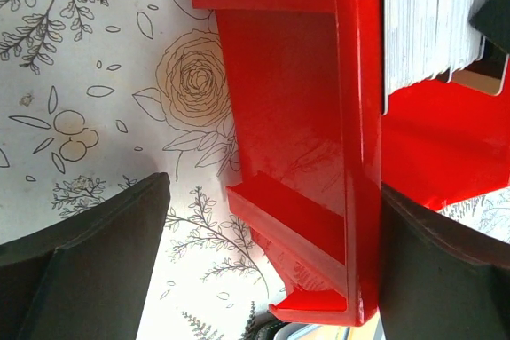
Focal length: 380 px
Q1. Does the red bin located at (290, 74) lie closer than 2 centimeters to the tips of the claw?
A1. no

